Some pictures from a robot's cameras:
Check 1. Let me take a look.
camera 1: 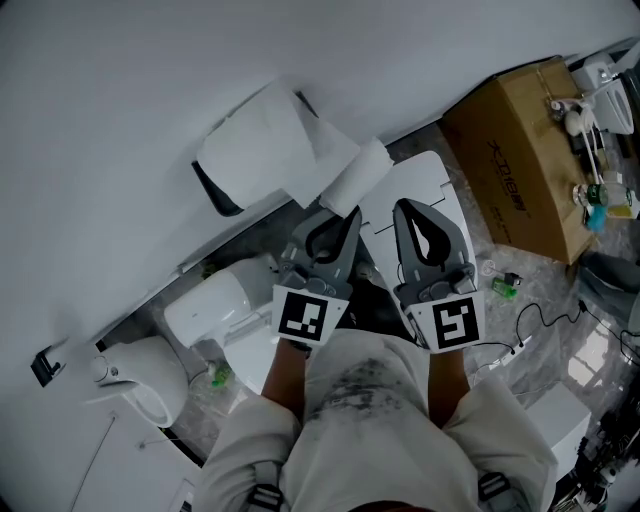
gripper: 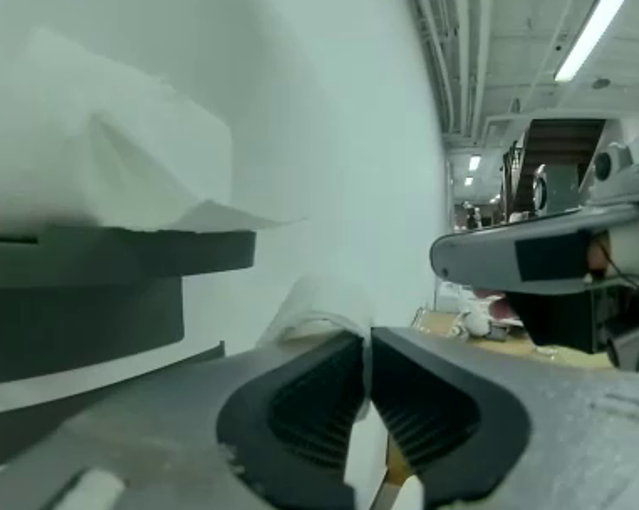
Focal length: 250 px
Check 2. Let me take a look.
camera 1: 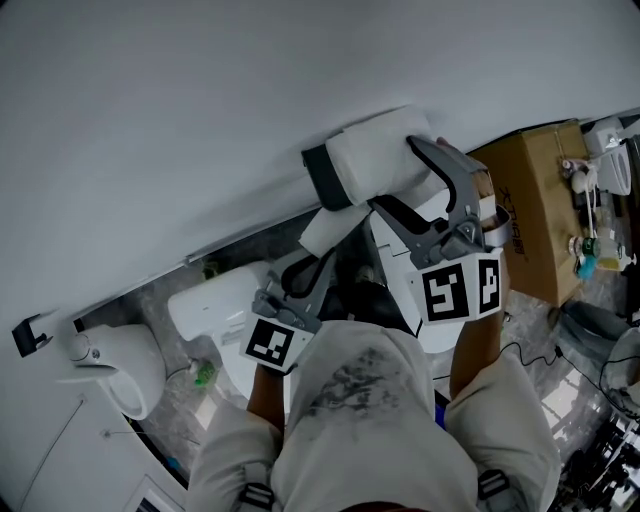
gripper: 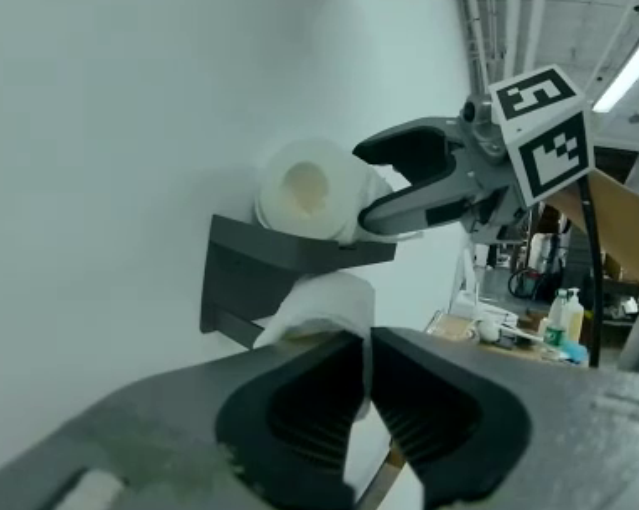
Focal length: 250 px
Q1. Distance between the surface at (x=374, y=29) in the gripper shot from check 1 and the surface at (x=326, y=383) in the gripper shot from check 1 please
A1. about 86 cm

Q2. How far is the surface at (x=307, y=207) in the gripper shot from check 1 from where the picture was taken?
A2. about 36 cm

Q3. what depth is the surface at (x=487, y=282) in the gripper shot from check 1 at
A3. about 11 cm

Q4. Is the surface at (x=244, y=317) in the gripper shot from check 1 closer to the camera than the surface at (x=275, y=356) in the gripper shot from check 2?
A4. no

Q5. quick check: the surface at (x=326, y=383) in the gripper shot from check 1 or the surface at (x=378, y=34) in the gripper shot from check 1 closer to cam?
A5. the surface at (x=326, y=383) in the gripper shot from check 1

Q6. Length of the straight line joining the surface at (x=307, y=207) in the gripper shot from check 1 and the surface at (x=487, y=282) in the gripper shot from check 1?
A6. about 29 cm

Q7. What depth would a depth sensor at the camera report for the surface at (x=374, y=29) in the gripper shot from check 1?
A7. about 55 cm

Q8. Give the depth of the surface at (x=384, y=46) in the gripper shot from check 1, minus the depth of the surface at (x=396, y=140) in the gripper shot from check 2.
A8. 42 cm

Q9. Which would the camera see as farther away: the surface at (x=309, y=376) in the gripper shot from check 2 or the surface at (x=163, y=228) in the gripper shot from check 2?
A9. the surface at (x=163, y=228) in the gripper shot from check 2

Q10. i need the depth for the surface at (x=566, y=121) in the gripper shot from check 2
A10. about 9 cm

